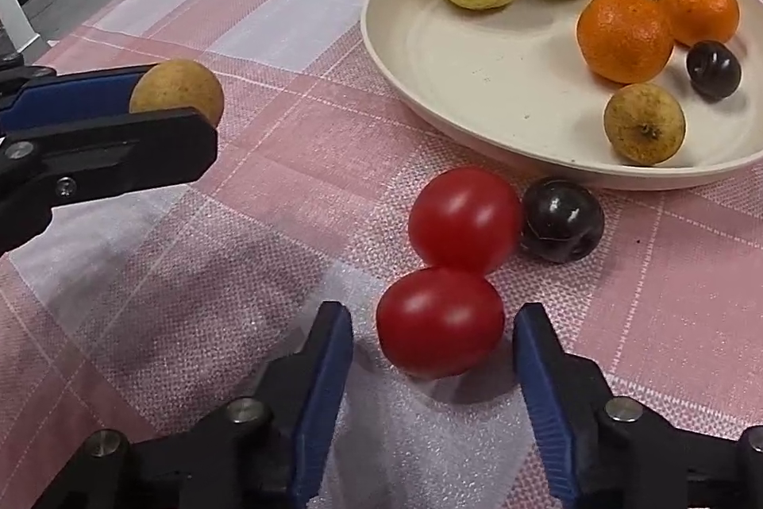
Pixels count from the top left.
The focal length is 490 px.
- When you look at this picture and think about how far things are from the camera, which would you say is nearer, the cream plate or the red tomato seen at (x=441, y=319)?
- the red tomato
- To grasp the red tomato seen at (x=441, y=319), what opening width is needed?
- 1.2 inches
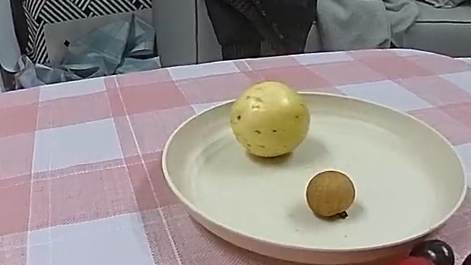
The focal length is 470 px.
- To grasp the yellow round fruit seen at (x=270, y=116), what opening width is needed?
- 2.1 inches
